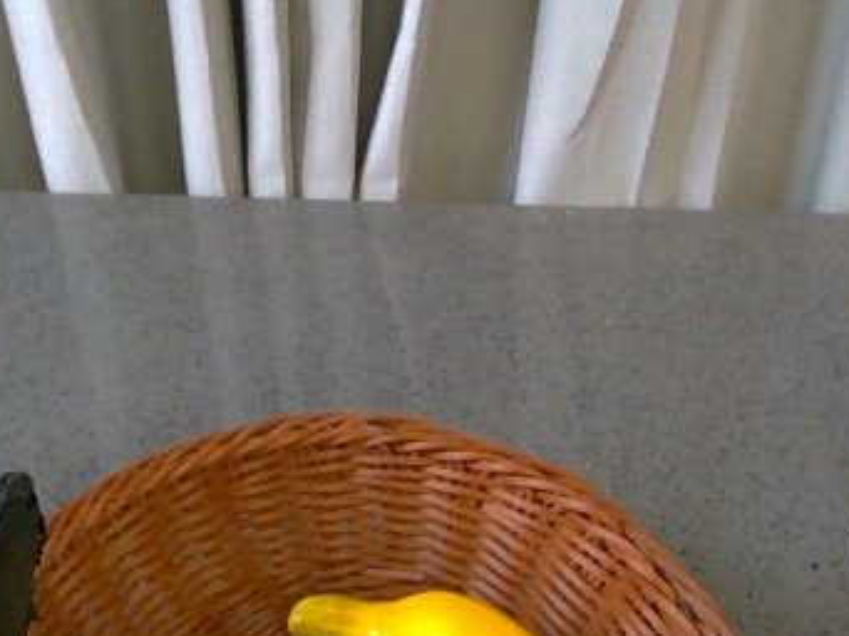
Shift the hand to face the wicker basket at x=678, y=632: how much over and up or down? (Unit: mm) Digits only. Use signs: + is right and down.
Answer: [+82, +162]
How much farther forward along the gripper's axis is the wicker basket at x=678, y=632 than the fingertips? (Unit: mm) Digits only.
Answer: 123
